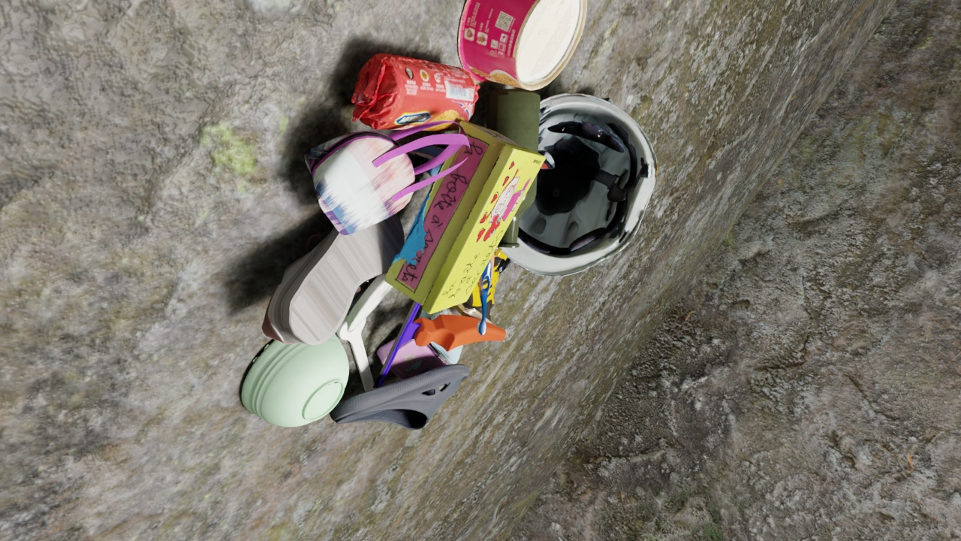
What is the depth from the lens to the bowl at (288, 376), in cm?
91.1
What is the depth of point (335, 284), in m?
0.775
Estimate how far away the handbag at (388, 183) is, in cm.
74.4
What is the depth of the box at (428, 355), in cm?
117.6
